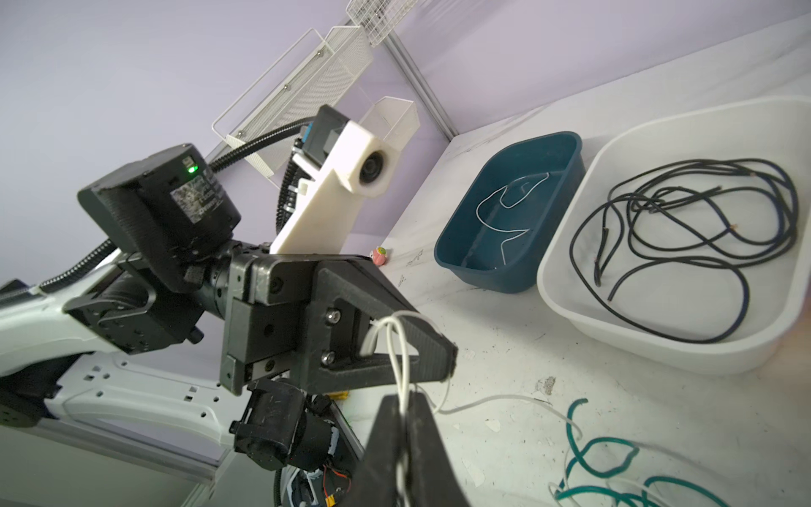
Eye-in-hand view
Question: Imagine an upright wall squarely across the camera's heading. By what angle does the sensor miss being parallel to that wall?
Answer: 29°

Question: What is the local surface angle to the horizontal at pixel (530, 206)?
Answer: 3°

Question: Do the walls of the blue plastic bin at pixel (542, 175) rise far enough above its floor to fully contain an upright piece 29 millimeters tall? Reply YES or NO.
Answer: YES

